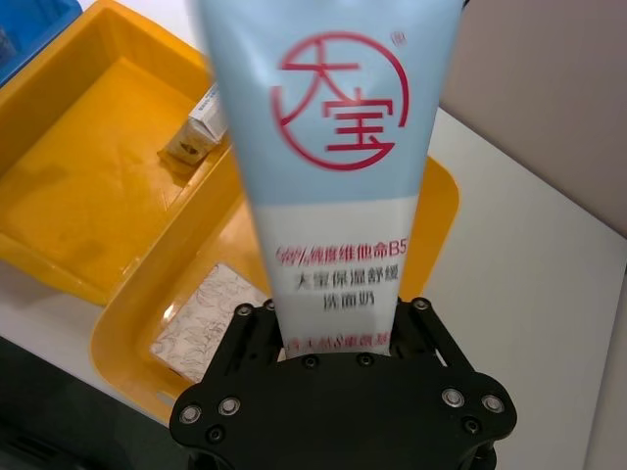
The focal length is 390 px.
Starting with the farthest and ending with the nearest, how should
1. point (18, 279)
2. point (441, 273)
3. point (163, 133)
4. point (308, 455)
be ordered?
point (441, 273)
point (163, 133)
point (18, 279)
point (308, 455)

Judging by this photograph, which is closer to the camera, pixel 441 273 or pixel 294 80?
pixel 294 80

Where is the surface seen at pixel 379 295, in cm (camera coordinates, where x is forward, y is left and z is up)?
(11.4, -1.9, -1.8)

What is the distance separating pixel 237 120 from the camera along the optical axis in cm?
8.5

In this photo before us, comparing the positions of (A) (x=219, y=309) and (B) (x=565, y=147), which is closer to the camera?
(A) (x=219, y=309)

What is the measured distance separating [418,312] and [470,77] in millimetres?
406

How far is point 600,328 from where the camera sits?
0.506 m

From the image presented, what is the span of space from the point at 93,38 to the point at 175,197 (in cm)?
16.5

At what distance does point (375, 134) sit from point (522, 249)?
0.487 metres

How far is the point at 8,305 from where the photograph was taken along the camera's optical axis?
1.133 feet

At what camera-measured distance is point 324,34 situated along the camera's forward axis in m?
0.073

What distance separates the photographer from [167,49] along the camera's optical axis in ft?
1.196

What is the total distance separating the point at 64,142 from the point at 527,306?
22.05 inches

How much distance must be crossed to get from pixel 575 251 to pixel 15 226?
65.6cm

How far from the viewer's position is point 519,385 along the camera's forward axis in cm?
45.6

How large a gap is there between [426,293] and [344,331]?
353 millimetres

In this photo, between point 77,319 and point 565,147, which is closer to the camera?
point 77,319

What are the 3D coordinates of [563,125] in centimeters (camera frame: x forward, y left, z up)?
(44.2, -28.9, 12.6)

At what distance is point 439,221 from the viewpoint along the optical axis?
372mm

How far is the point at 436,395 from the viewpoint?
0.361 ft

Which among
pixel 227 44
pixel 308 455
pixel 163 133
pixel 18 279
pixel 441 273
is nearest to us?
pixel 227 44

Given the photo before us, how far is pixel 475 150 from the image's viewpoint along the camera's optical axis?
1.686ft

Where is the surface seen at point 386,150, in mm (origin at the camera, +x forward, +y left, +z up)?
(87, -16, 19)
